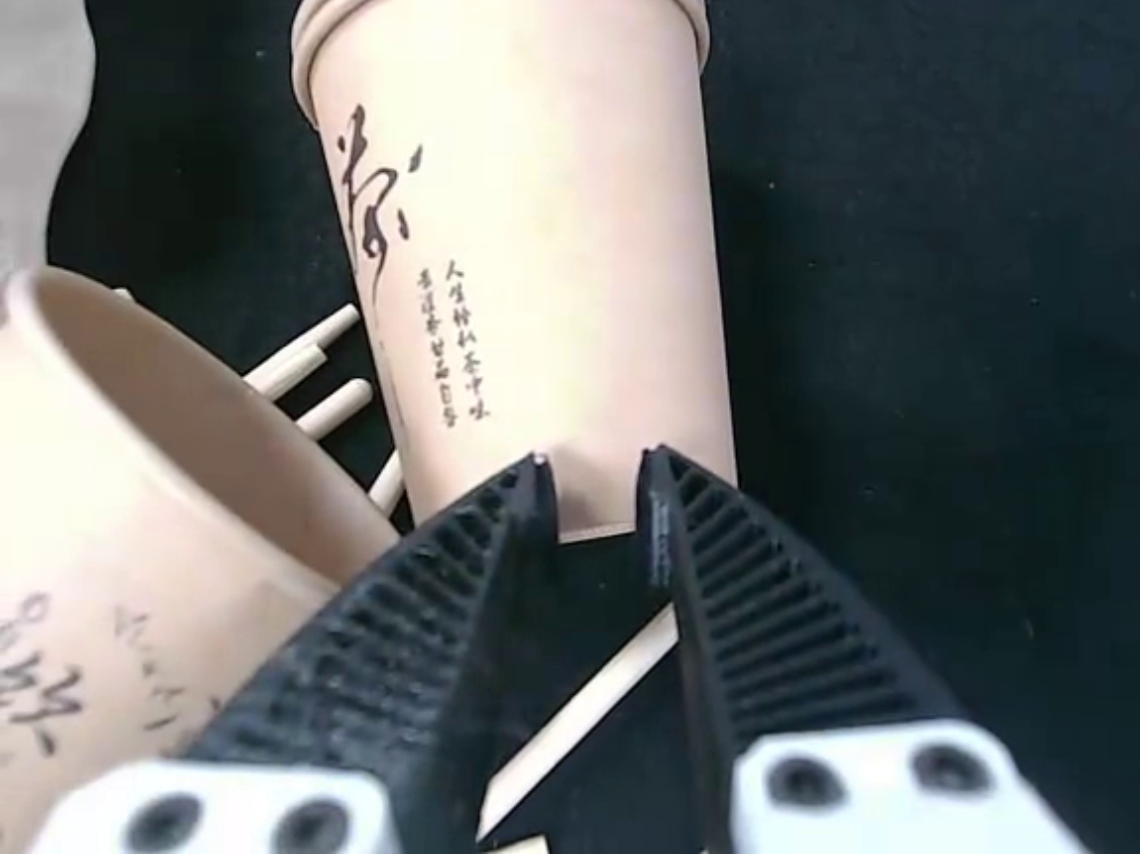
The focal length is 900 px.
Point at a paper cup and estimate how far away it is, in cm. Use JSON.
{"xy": [500, 60], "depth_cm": 12.3}
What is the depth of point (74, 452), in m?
0.099
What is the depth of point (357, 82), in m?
0.130
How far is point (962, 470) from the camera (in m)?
0.179
